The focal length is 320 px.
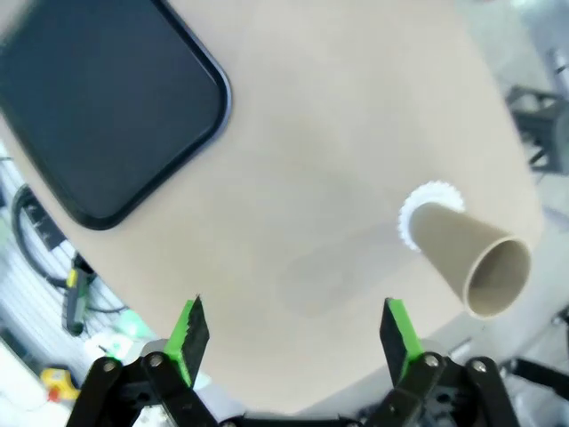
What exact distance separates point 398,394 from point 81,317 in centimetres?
65.8

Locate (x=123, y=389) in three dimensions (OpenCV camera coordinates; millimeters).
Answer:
(-53, 54, 86)

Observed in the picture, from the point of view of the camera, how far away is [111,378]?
8.3 cm

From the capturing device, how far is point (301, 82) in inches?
13.23

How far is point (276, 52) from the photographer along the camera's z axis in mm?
323

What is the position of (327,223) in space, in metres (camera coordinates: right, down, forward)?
(0.052, 0.001, 0.393)

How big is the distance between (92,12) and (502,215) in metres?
0.629

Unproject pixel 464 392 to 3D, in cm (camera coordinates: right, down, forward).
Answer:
(5.6, 5.3, 8.0)

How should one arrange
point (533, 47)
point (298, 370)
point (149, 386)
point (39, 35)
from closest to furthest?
point (149, 386) < point (39, 35) < point (298, 370) < point (533, 47)

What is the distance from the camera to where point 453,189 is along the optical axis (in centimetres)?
38.9

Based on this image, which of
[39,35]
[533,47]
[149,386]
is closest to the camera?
[149,386]

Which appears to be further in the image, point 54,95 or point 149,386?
point 54,95

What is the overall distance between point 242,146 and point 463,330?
137.7 centimetres

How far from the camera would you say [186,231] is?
1.264 feet

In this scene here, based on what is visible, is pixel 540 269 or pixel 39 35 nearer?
pixel 39 35

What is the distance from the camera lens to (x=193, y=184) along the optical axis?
0.366 meters

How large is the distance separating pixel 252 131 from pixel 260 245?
5.50 inches

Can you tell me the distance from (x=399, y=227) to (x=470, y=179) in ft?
0.406

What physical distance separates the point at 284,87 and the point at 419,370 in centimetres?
32.1

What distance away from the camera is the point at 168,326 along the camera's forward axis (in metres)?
0.429

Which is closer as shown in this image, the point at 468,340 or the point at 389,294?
the point at 389,294

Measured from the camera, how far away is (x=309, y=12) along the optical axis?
0.309 metres

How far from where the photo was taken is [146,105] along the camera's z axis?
1.080 feet
